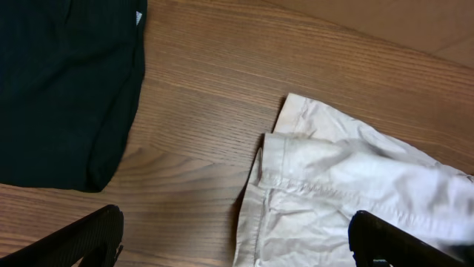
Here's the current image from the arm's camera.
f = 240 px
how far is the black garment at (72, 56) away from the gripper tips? 27.3 cm
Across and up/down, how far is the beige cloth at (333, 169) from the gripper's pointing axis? Right by 12.6 cm and down by 10.8 cm
